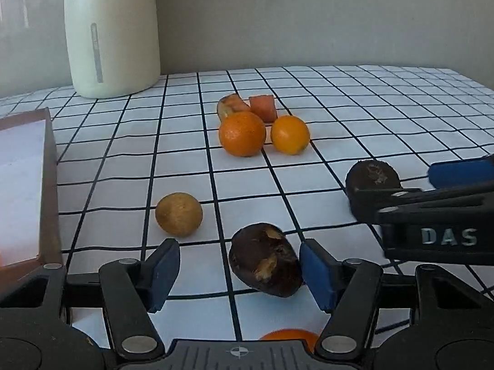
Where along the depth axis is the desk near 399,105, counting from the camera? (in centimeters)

40.4 centimeters

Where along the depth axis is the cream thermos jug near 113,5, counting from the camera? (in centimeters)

38.0 centimeters

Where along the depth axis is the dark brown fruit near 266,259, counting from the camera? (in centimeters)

13.6 centimeters

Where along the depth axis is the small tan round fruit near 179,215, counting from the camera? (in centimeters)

19.6 centimeters

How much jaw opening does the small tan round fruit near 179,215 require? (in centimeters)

2.8 centimeters

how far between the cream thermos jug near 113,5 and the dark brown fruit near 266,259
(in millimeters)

385 millimeters

